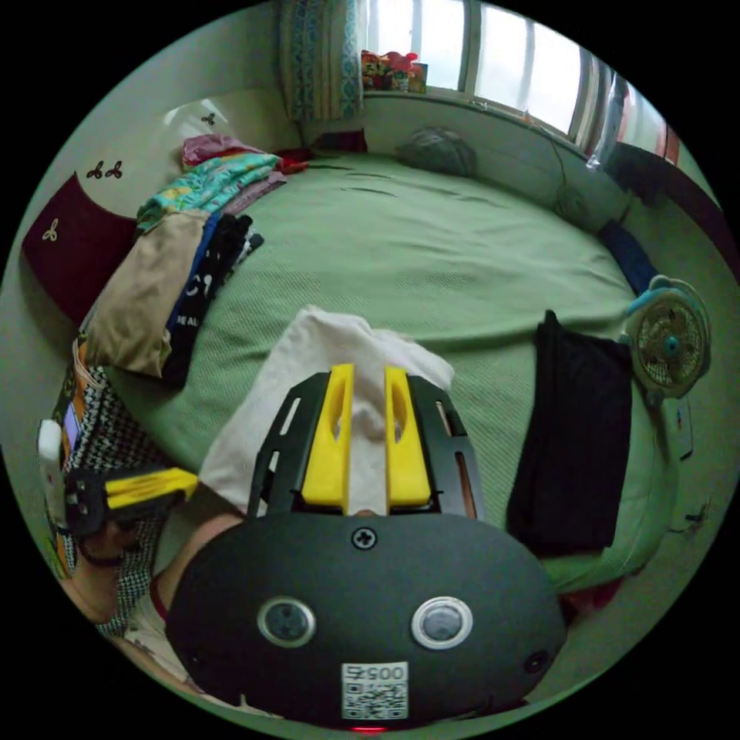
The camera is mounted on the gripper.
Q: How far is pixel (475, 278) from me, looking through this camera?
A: 38.0 centimeters
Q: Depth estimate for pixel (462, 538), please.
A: 4.3 centimeters
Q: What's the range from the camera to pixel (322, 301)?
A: 34.9 centimeters
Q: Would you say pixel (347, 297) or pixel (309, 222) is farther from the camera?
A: Pixel (309, 222)
